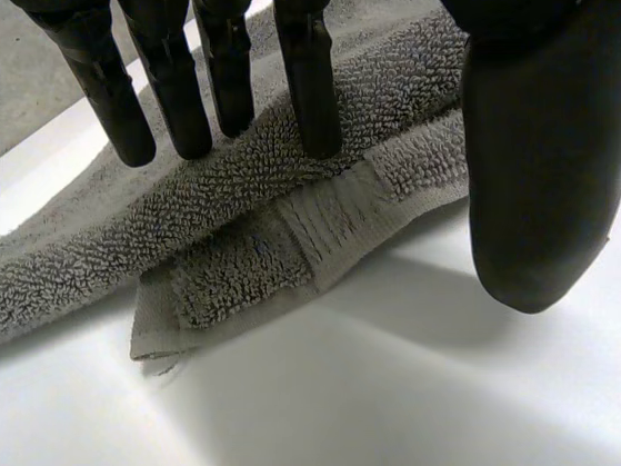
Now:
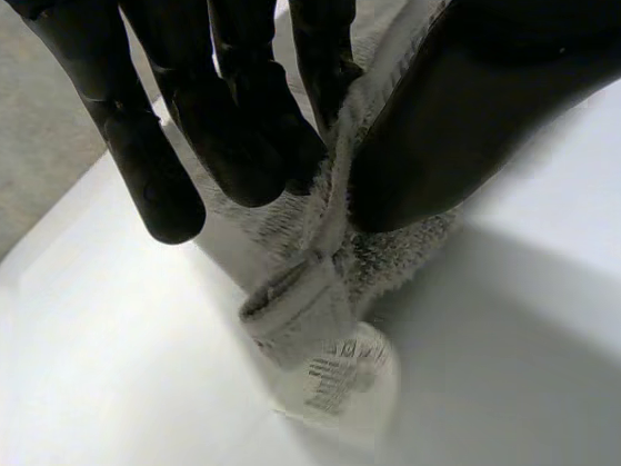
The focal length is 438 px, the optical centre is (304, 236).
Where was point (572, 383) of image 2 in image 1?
out of view
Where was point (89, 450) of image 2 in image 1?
out of view
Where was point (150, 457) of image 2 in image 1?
out of view
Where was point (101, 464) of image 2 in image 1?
out of view
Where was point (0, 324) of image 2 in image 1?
out of view
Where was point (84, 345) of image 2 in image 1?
out of view
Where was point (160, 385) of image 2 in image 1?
out of view
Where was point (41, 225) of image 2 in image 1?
out of view
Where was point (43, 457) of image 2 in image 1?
out of view
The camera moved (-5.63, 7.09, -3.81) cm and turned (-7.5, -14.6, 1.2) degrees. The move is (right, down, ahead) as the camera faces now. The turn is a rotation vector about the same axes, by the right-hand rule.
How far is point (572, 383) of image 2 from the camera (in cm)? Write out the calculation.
Match in image 1: out of view, so can't triangulate
Estimated depth ≈ 12.2 cm
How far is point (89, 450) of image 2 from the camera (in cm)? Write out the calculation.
Match in image 1: out of view, so can't triangulate
Estimated depth ≈ 21.6 cm
